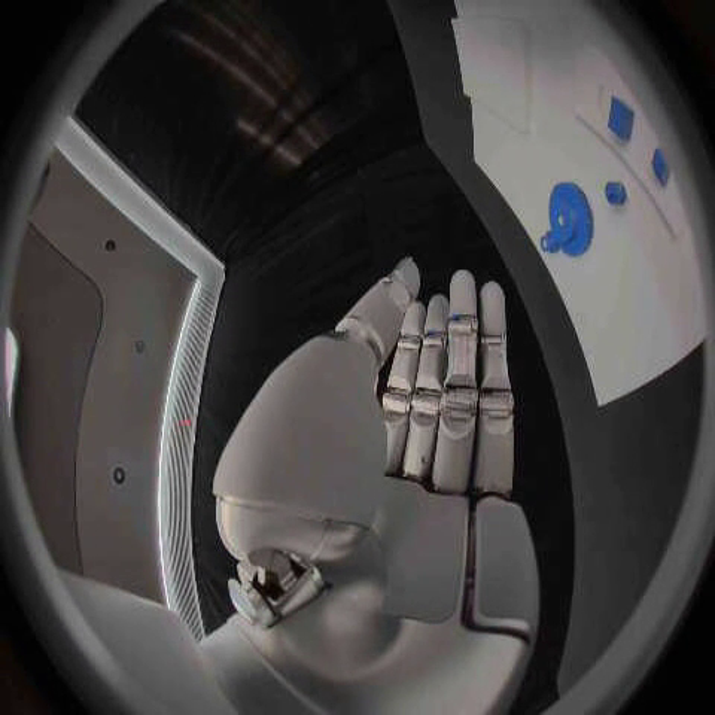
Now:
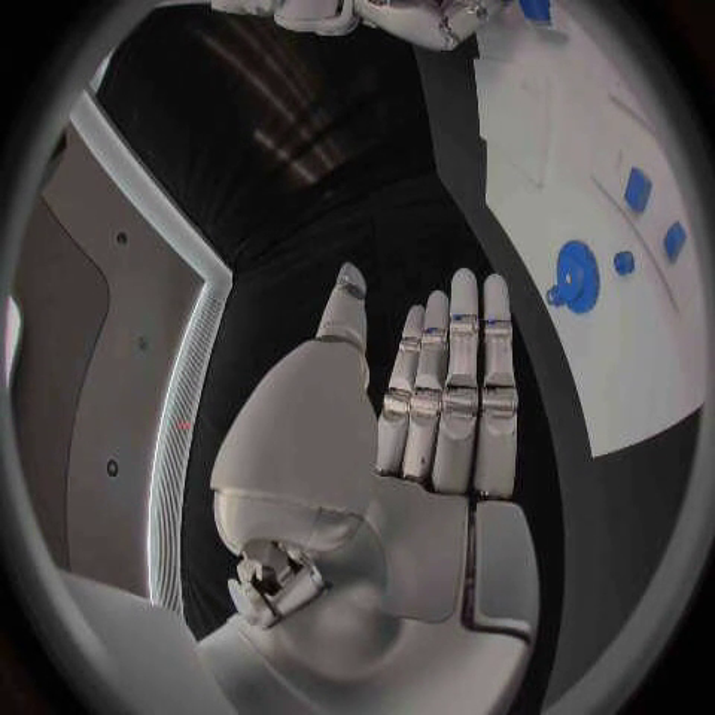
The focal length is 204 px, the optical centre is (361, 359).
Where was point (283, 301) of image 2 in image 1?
[277, 286]
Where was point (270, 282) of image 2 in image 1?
[262, 269]
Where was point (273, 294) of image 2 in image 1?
[266, 280]
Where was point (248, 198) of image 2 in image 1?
[234, 188]
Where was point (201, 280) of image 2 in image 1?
[193, 276]
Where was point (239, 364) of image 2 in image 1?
[236, 355]
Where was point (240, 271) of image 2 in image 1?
[232, 262]
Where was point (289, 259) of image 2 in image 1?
[280, 244]
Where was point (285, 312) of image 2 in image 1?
[279, 296]
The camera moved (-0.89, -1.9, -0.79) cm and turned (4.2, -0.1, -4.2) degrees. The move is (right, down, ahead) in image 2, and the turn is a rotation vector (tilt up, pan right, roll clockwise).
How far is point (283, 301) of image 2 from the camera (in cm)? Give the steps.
Same point in image 1: (277, 286)
Lens distortion: too large to triangulate
Depth: about 110.9 cm
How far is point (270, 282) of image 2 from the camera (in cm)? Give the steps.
Same point in image 1: (262, 269)
Lens distortion: too large to triangulate
Depth: about 125.2 cm
